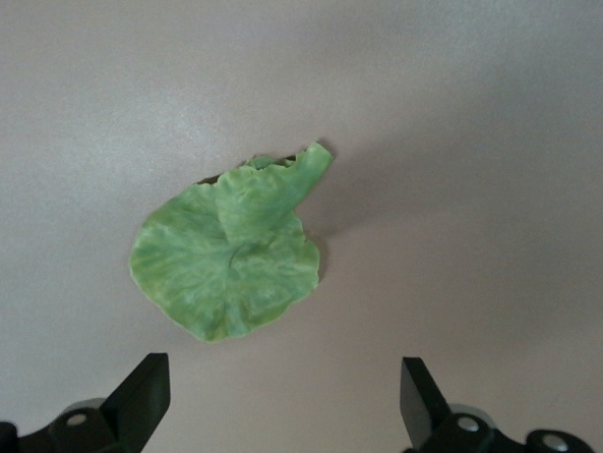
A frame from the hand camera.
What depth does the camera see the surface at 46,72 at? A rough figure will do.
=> 219 millimeters
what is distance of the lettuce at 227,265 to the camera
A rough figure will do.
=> 253 millimeters
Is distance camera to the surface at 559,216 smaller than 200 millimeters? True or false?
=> False
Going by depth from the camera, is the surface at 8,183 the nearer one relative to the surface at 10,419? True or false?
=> True
